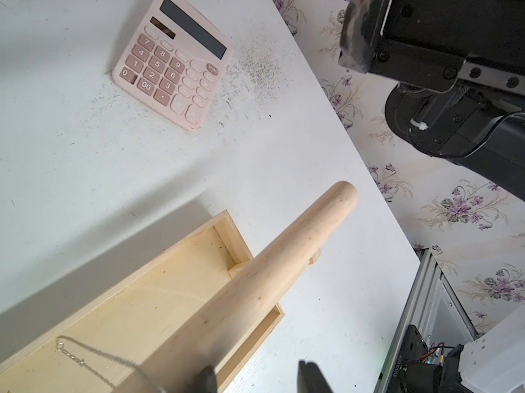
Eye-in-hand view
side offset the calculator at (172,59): 118 mm to the left.
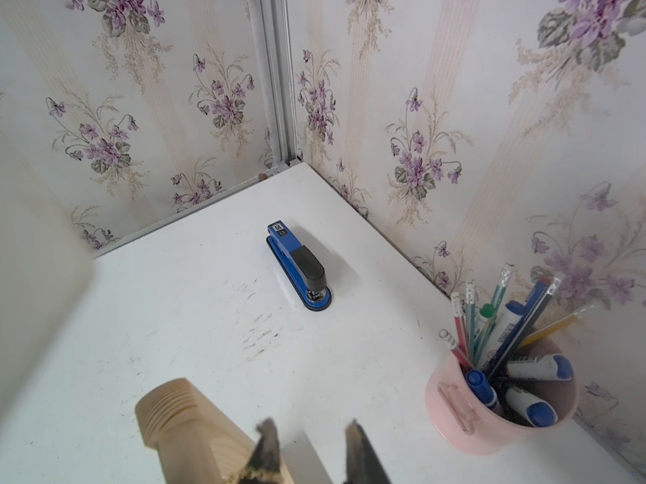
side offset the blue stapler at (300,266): 12 mm to the left.
